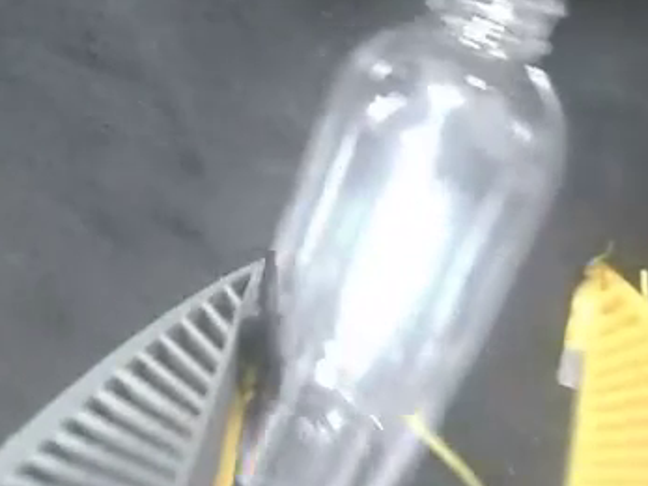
Between point (505,457) and point (4,19), the one lying at greater depth is point (505,457).
Measured from the camera, point (577,258) is 18.3cm away.
Of point (514,406) and point (28,32), the lower depth value goes to point (28,32).
From the viewpoint of this photo, point (66,60) is 17.4cm away.
Along the camera's viewing axis, point (88,395) is 10.4cm out.
Point (88,395) lies at a distance from point (66,60) of about 9.3cm.
From point (28,32) to point (505,457) it is 14.5cm.
Point (514,406) and point (577,258) are 4.1cm apart.
